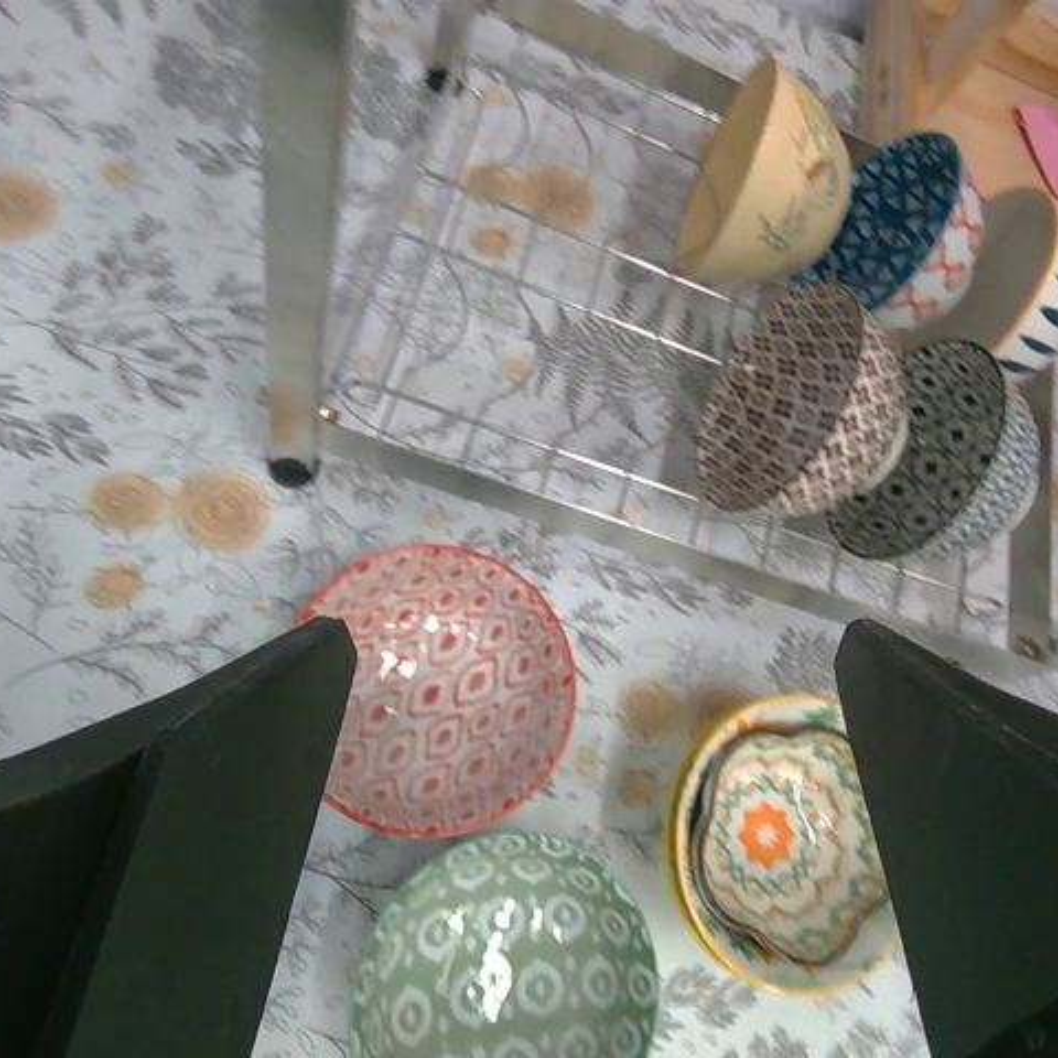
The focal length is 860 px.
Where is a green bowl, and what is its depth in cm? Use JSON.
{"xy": [512, 948], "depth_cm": 33.4}
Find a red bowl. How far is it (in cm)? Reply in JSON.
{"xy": [459, 717], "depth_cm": 38.6}
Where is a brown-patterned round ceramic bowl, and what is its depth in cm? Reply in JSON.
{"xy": [801, 430], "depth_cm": 37.1}
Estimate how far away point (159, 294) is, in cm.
41.1
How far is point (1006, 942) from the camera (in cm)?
9.1
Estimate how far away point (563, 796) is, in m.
0.400
